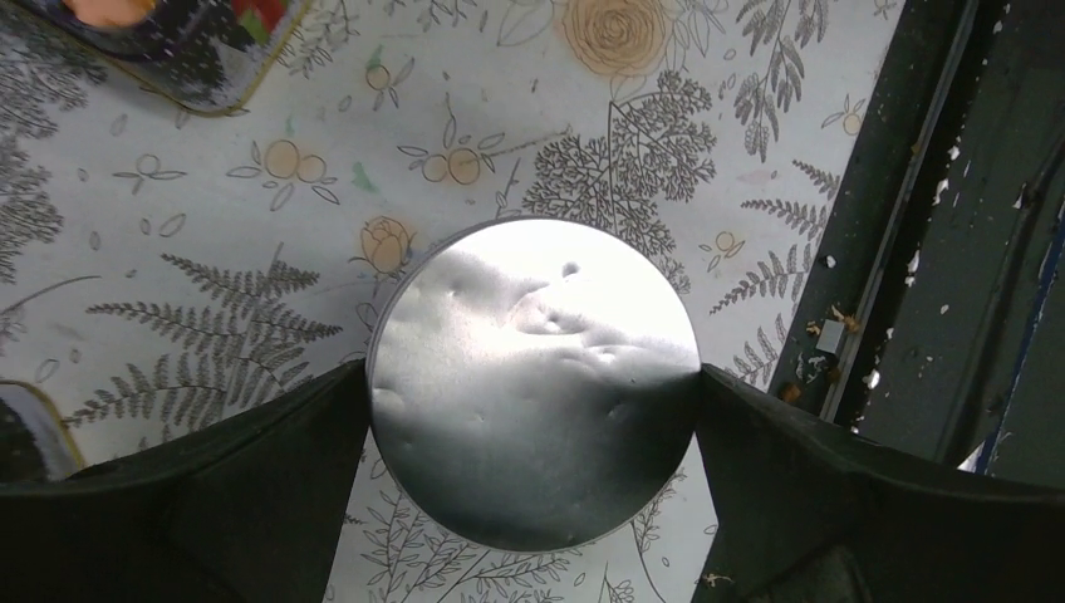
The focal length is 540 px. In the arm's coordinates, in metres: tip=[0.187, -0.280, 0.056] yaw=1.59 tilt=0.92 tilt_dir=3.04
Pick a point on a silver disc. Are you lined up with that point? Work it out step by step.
Silver disc: at (534, 361)
Going straight down, the gripper lands at: (527, 375)
Error right in the image ≈ -0.002 m
Error up in the image ≈ 0.005 m
Image right, in the arm's axes = (cos(yaw), sin(yaw)) = (cos(1.59), sin(1.59)) = (-0.019, 1.000)
Image up, in the arm's axes = (-sin(yaw), cos(yaw)) = (-1.000, -0.019)
Move = error right × image right + error up × image up = -0.002 × (-0.019, 1.000) + 0.005 × (-1.000, -0.019) = (-0.005, -0.002) m
Goal = tip + move = (0.187, -0.280) + (-0.005, -0.002) = (0.182, -0.282) m
Distance to move = √((-0.005)² + (-0.002)²) = 0.005 m
Lined up (within 0.02 m)? 0.005 < 0.02, so yes
